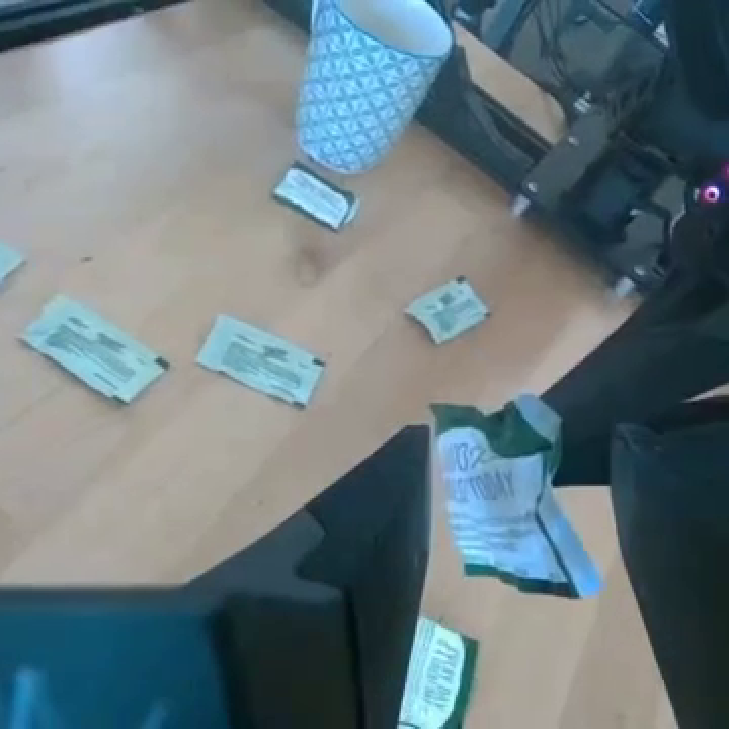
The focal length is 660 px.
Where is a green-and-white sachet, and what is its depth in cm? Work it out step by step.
Location: (501, 454)
Edges: (490, 414), (536, 593)
Size in the image = √((536 − 490)² + (593 − 414)²) = 185 px
Physical size ≈ 3.7 cm
Distance = focal length × physical size ÷ size in the image = 660 × 3.7 ÷ 185 = 13.2 cm
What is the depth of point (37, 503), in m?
0.267
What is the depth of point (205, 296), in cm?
35.9
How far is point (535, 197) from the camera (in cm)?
53.1
